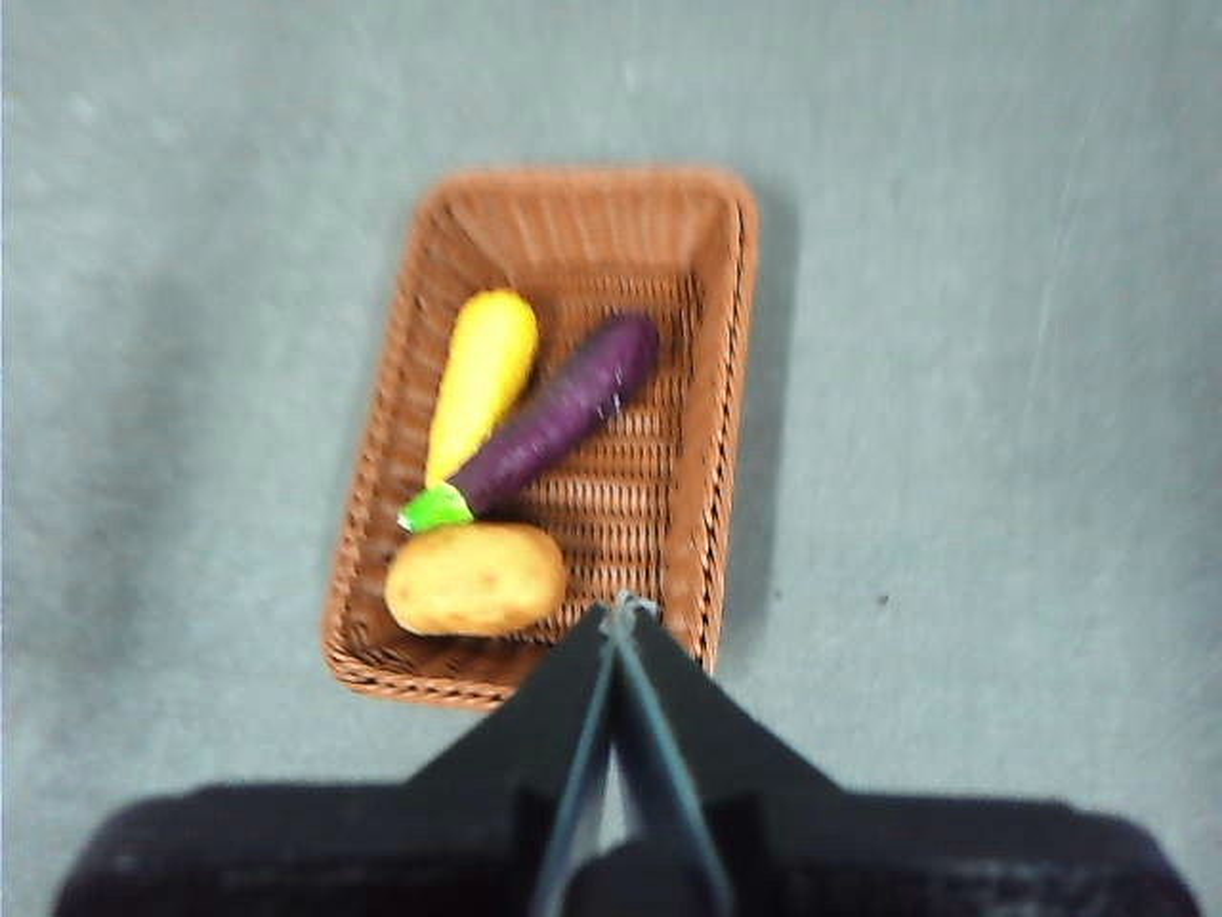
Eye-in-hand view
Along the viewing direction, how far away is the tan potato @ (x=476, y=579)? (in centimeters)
40.9cm
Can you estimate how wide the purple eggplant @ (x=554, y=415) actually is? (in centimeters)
3.3cm
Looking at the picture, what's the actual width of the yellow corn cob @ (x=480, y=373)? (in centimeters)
4.3cm
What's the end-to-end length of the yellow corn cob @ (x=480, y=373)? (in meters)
0.096m
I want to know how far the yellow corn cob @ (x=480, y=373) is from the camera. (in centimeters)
45.3cm
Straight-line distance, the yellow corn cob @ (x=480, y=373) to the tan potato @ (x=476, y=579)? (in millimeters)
112mm
